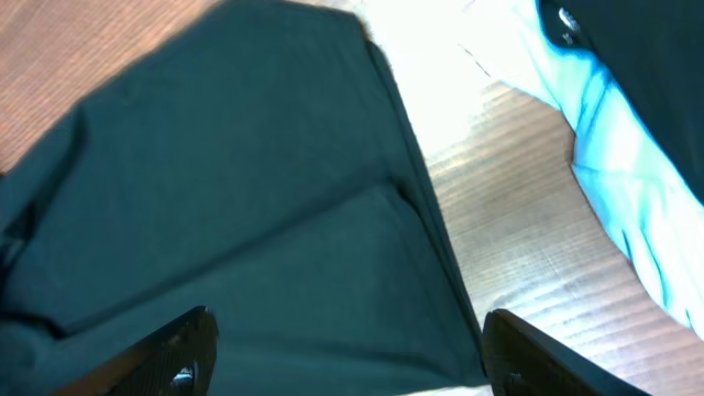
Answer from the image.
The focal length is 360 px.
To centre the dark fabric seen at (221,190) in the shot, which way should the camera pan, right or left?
left
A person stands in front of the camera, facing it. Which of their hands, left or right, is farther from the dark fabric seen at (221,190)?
left
